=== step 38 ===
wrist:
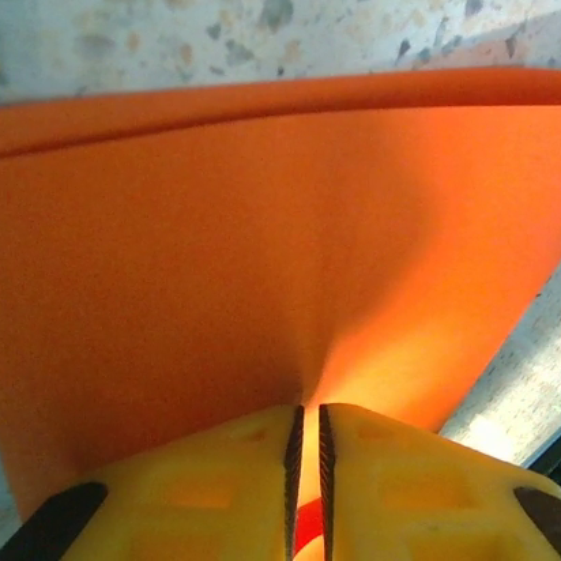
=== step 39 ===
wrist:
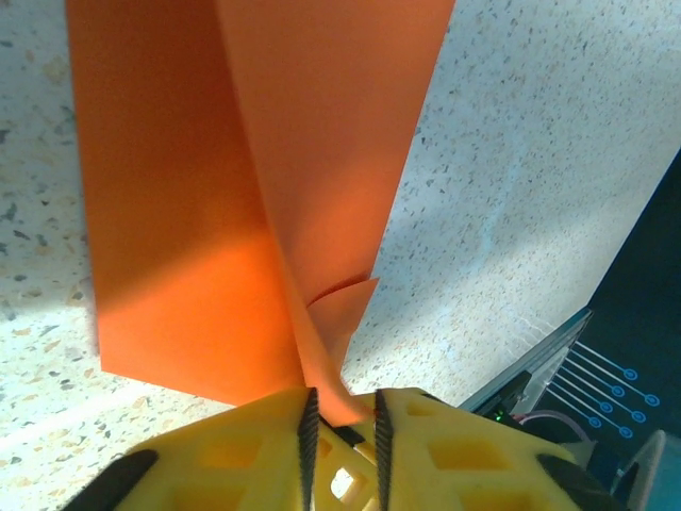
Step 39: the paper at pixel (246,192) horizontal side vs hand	Left
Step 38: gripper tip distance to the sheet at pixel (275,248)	45 millimetres
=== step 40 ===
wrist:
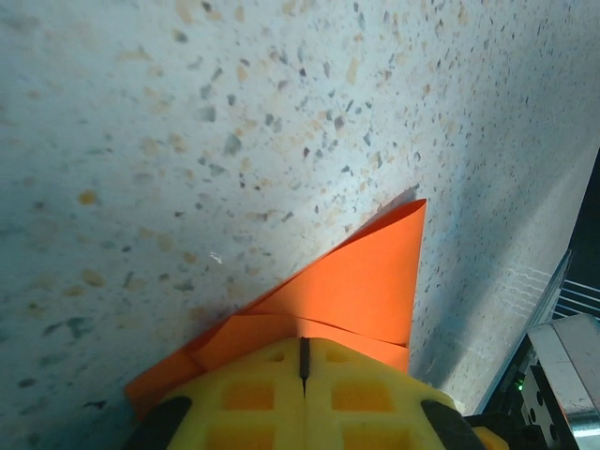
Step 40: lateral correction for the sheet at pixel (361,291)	16 millimetres right
